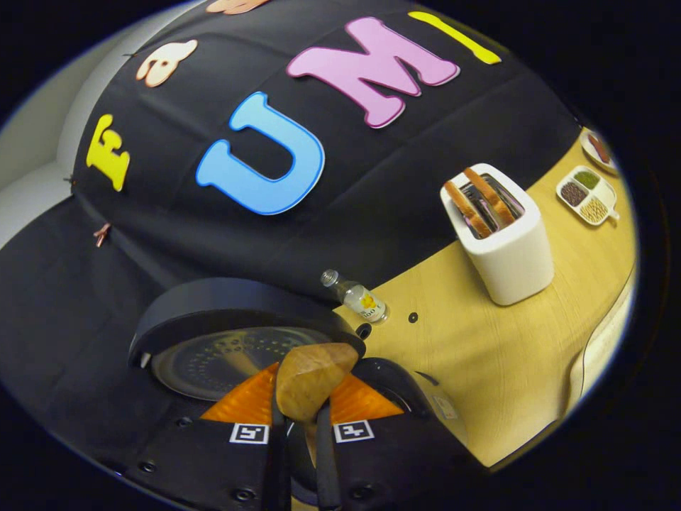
<question>Determine whether the spot at 424,168 is positioned at a distance of less than 30 centimeters from the camera. Answer yes or no.</question>
<answer>No</answer>
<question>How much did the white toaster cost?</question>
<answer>The photo can't show what the toaster cost, so I can't tell.</answer>
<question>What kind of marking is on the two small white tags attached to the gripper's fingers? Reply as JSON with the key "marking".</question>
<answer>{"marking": "black-and-white square fiducial codes"}</answer>
<question>Between the small bottle at pixel 355,297 and the spot at 424,168, how far is it?</question>
<answer>36.1 centimeters</answer>
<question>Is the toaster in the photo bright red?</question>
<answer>No, the toaster is white.</answer>
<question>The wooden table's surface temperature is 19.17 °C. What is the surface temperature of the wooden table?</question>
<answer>The wooden table's surface temperature is 19.17 °C.</answer>
<question>Quick sanity check: the small bottle at pixel 355,297 more than 70 centimeters out from the camera? Answer yes or no.</question>
<answer>No</answer>
